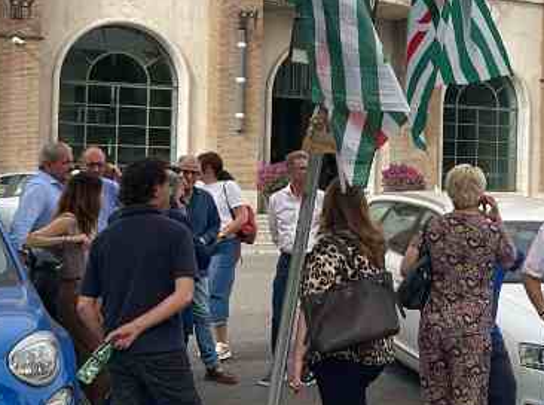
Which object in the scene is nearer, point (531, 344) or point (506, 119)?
point (531, 344)

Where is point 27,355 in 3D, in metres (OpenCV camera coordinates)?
(-1.13, 0.70, 5.00)

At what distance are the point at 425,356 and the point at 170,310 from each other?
1.59m

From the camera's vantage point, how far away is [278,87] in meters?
24.6

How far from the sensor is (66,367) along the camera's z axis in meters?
5.18

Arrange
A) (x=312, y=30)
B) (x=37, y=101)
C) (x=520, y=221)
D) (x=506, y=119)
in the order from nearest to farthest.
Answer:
1. (x=312, y=30)
2. (x=520, y=221)
3. (x=37, y=101)
4. (x=506, y=119)

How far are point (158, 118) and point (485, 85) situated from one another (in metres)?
9.14

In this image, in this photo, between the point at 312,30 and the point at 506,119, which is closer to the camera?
the point at 312,30

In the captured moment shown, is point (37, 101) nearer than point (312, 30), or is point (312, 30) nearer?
point (312, 30)

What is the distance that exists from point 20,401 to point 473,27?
10.5ft

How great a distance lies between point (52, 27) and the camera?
21610 millimetres

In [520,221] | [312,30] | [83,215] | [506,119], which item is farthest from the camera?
[506,119]

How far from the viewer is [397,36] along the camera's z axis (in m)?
25.8

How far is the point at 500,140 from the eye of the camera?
27.6m

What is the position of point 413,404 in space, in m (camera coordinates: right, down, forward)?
(1.08, 1.52, 8.02)

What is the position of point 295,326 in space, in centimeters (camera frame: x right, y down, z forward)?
(11, 58, 501)

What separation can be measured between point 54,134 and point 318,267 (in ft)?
57.4

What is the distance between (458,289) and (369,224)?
2.96ft

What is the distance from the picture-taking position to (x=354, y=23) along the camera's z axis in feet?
13.9

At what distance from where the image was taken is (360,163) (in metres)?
4.32

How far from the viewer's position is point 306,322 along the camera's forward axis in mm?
4911

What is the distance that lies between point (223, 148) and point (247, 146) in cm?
58

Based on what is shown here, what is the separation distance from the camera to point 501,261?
5.69 meters
